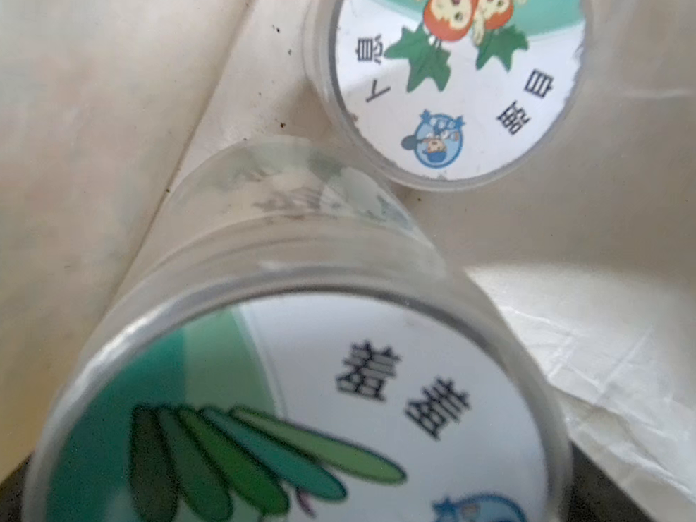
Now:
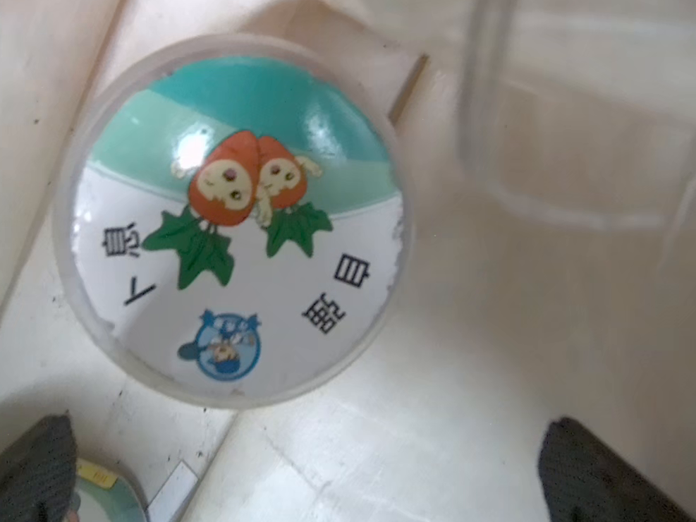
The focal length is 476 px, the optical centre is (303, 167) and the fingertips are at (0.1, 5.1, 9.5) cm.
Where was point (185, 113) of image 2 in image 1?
out of view
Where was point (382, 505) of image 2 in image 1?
[508, 311]
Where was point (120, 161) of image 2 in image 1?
out of view
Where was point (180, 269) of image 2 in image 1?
[409, 75]
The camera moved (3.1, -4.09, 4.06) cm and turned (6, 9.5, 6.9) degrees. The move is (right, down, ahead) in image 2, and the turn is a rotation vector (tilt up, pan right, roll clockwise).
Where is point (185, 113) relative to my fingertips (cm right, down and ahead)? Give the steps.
Same point in image 1: out of view, so can't triangulate
Depth by eye ≈ 11.5 cm
Right of the camera = (x - centre x) × depth / focal length = (185 - 303) × 11.5 / 476 = -2.9 cm
Down from the camera = (y - centre y) × depth / focal length = (113 - 167) × 11.5 / 476 = -1.3 cm
Offset = (right, down, depth) - fingertips = (-2.9, -1.3, 11.5) - (0.1, 5.1, 9.5) = (-3.0, -6.4, 2.0) cm
Between the fingers? no
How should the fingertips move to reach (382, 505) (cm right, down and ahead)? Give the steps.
Same point in image 1: (508, 311)
Lens distortion: small
Corrected for the turn = (508, 311) rotated by (-6, -9.5, -6.9) degrees = (443, 336)
Parallax in y = 336 - 505 = -169 px
Pixels from centre = 336 - 167 = 169 px
Depth = (focal length × move down - pixels from centre × move ahead) / parallax = (476 × (-4.09) - 169 × 4.06) / (-169) = (-1946.84 - 686.14) / (-169) = -2632.98 / (-169) = 15.6 cm
Right of the camera ≈ 2.6 cm
Down from the camera ≈ 10.4 cm
Offset = (right, down, depth) - fingertips = (2.6, 10.4, 15.6) - (0.1, 5.1, 9.5) = (2.5, 5.3, 6.1) cm
Between the fingers? no
